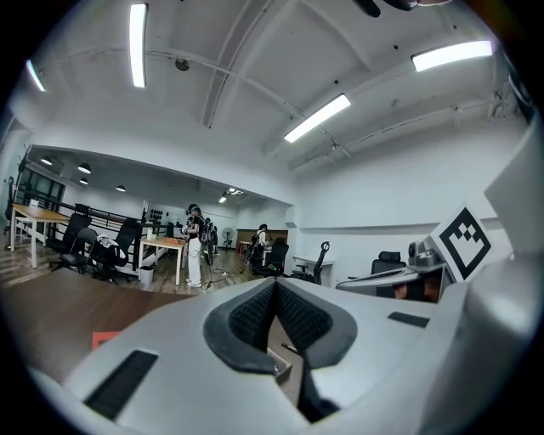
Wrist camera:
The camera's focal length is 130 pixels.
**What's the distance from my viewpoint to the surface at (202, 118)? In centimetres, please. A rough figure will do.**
212cm

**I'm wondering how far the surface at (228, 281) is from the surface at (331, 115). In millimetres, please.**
3516mm

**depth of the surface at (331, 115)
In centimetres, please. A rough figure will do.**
139cm

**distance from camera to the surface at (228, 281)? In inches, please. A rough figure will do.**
100in

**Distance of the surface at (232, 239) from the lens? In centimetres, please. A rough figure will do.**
544cm

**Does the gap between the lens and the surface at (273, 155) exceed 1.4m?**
Yes

